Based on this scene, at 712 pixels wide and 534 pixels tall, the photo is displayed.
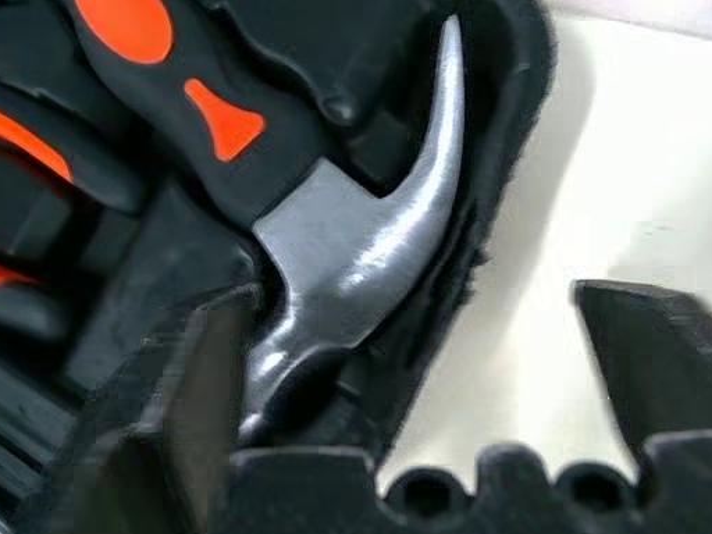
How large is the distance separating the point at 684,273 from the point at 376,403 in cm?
6.8

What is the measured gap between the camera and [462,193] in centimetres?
11.6

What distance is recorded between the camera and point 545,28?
11.8cm

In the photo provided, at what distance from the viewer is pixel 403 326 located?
0.113m

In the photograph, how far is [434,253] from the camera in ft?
0.373

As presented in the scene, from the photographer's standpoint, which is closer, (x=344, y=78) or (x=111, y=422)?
(x=111, y=422)

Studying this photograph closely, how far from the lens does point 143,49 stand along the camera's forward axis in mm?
130

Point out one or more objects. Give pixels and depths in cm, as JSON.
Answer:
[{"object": "hammer", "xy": [359, 252], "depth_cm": 11.3}]

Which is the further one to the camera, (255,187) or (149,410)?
(255,187)

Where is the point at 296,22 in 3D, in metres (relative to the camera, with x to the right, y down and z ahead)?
(-0.013, -0.055, 0.127)

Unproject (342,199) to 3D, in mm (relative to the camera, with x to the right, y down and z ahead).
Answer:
(-3, -14, 115)

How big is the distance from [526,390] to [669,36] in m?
0.084

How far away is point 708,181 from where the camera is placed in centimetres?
11.1

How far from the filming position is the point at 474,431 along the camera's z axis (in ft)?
0.361

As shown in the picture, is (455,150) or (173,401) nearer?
(173,401)

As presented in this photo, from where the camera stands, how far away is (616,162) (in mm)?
115

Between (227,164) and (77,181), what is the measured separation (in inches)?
1.43

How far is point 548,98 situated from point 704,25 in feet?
0.124
